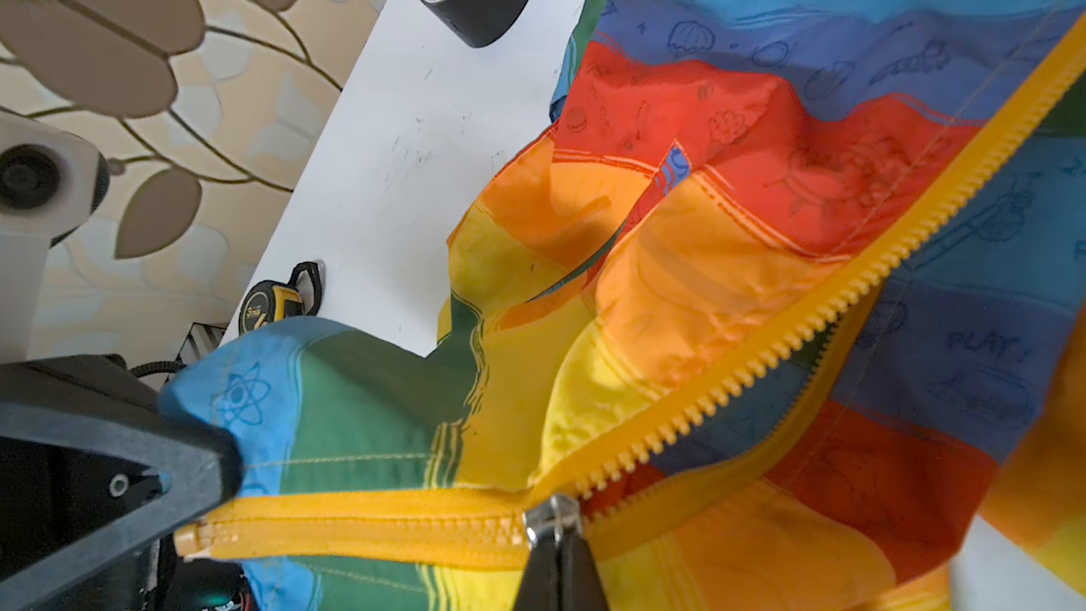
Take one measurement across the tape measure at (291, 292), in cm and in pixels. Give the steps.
True span ~ 8.1 cm
Edges: (240, 307), (322, 284)
Span in the image = sqrt((322 - 240)**2 + (307 - 284)**2) = 85 px
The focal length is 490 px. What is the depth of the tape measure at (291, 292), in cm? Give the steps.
Distance from the camera = focal length * true span / span in the image = 490 * 8.1 / 85 = 46.7 cm
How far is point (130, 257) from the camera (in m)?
0.53
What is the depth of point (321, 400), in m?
0.15
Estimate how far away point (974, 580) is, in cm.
16.9
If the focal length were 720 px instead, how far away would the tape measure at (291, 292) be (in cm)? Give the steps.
Distance from the camera = focal length * true span / span in the image = 720 * 8.1 / 85 = 68.6 cm
